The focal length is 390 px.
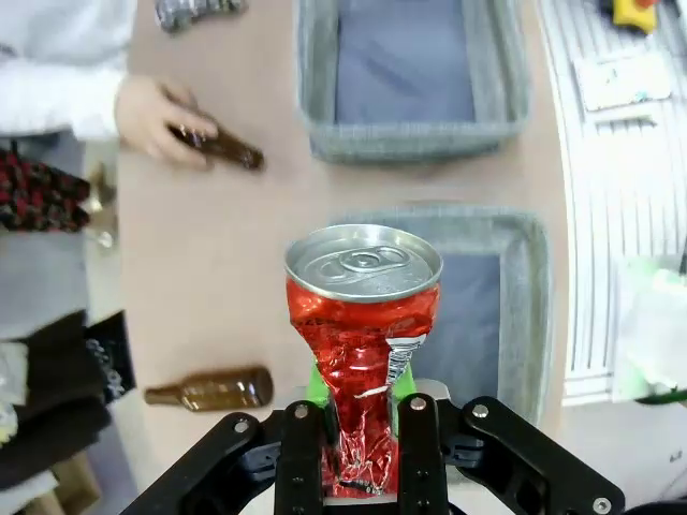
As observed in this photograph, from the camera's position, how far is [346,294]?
0.116m

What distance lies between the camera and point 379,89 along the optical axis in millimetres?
422

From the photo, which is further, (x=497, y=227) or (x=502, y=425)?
(x=497, y=227)

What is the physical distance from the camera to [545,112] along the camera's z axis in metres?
0.394

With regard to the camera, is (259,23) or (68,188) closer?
(259,23)

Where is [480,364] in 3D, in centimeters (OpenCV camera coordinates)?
(15.8, 11.7, 42.1)

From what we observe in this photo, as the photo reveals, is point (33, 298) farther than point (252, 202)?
Yes

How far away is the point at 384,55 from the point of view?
1.377ft

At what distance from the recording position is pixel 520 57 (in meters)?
0.326

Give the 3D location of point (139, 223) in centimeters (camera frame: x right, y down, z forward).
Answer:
(-28.9, -5.6, 49.6)

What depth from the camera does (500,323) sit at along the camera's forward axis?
1.359 ft

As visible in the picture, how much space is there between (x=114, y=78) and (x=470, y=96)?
0.461 meters

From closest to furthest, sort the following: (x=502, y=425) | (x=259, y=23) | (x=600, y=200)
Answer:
(x=502, y=425) → (x=259, y=23) → (x=600, y=200)

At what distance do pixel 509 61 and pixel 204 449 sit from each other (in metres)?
0.425

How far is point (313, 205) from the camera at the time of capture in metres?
0.451

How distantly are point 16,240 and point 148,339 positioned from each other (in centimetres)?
136.4

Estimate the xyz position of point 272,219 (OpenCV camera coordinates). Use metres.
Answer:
(-0.086, -0.053, 0.460)

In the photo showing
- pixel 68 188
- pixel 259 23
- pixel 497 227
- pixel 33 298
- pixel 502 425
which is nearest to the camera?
pixel 502 425

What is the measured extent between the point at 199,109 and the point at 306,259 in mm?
433

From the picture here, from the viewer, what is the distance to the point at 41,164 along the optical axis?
3.489ft

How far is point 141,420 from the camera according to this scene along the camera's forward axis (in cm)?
150.5

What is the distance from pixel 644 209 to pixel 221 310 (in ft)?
2.148

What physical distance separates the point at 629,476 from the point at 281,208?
0.895 metres
